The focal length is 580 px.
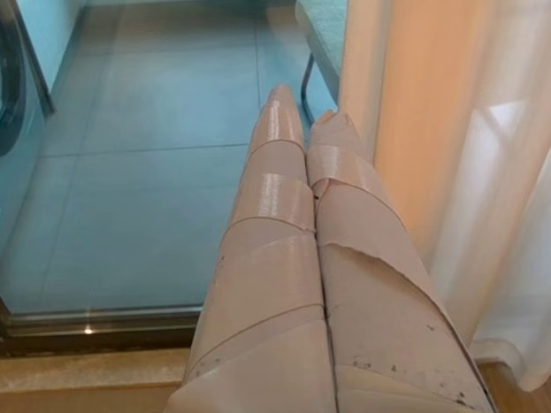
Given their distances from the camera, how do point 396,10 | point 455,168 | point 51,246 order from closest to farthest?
point 396,10, point 455,168, point 51,246

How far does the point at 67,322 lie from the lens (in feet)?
4.338

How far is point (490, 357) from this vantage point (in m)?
1.304

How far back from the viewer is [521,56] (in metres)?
0.641

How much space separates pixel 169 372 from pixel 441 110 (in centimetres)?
91.9

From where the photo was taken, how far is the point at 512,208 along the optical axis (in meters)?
0.783

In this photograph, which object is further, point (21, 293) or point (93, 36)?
point (21, 293)

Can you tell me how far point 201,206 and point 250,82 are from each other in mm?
295

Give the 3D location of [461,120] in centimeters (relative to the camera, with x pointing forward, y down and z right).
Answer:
(69.2, -10.4, 22.2)

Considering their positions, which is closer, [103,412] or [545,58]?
[545,58]

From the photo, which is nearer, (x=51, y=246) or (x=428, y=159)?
(x=428, y=159)

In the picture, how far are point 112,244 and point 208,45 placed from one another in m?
0.502

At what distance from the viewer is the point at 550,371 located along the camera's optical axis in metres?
1.216

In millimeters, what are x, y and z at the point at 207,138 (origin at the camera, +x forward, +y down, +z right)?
(927, -112, -111)

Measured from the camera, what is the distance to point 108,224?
1.080 metres

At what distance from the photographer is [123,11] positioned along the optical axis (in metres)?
0.752

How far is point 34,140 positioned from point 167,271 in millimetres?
410

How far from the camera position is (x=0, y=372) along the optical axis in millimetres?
1311

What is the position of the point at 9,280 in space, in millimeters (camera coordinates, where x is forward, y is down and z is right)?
(1205, 157, -565)

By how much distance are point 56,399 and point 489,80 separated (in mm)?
1109

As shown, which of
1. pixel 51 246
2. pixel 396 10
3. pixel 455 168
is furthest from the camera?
pixel 51 246

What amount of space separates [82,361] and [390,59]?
3.493ft

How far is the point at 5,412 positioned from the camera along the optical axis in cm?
125.4
